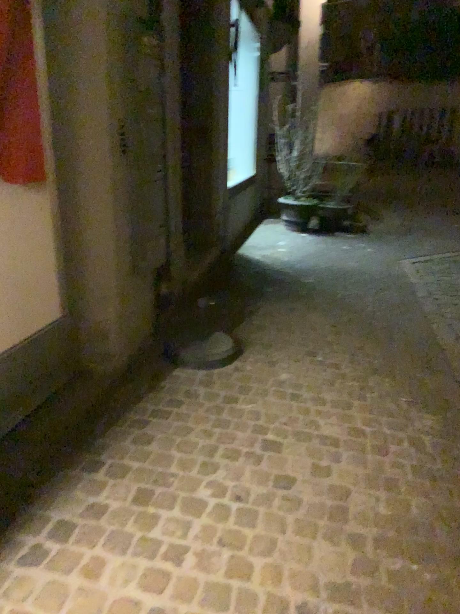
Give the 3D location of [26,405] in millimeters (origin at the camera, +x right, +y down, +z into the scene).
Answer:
(-912, 473, 2279)

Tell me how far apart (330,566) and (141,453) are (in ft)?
2.88

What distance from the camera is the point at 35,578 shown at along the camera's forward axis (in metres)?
1.52

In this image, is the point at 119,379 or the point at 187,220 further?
the point at 187,220

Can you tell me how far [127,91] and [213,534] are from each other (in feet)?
6.63

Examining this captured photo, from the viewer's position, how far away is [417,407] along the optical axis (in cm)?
258

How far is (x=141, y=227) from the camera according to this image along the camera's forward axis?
2.79 meters

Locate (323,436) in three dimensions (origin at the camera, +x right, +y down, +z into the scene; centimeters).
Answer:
(43, 62, 230)

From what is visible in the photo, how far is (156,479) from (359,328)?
2093 mm

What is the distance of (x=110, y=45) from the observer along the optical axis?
2.26m

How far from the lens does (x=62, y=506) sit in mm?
1806

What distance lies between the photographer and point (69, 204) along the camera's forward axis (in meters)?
2.49

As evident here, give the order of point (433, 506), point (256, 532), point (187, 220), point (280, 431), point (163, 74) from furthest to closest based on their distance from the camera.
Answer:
1. point (187, 220)
2. point (163, 74)
3. point (280, 431)
4. point (433, 506)
5. point (256, 532)

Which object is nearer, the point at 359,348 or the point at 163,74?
the point at 163,74

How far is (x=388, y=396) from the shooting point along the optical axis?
8.84 ft

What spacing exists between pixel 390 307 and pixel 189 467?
2.56 meters

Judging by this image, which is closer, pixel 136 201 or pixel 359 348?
pixel 136 201

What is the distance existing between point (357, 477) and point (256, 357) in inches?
43.9

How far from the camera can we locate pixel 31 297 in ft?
9.04

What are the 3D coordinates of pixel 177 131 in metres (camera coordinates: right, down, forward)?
(-0.28, -0.92, 2.76)

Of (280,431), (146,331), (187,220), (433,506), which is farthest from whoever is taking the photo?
(187,220)

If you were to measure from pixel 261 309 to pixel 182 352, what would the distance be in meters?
1.04

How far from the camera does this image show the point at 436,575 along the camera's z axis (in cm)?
160
